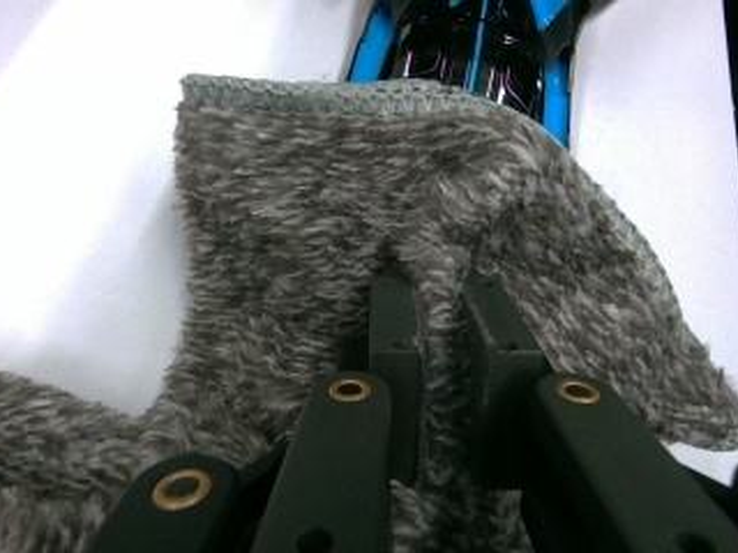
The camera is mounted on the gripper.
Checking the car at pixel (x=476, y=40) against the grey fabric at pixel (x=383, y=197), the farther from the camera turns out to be the car.
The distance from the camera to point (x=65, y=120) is 14.7 centimetres.
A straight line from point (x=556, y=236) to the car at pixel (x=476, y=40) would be 7.2 centimetres long.
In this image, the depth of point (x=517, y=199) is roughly 9.2 centimetres.
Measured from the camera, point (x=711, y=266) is 15.3 centimetres away.
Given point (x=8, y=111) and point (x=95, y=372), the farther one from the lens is point (x=8, y=111).
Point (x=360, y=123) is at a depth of 9.9 centimetres.
